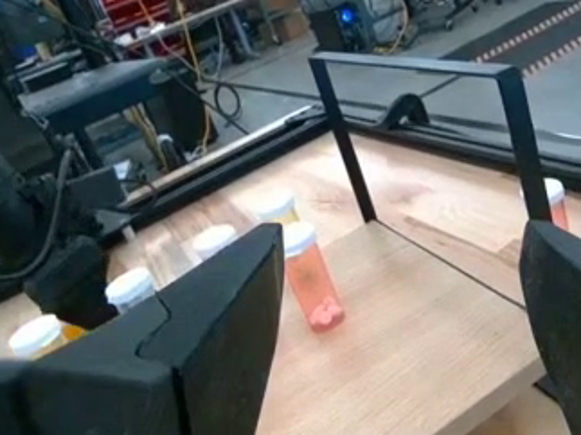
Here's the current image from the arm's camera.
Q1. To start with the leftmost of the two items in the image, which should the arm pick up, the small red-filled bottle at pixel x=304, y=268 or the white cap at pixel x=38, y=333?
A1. The white cap.

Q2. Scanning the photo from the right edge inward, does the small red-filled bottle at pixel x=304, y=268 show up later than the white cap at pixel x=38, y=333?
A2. No.

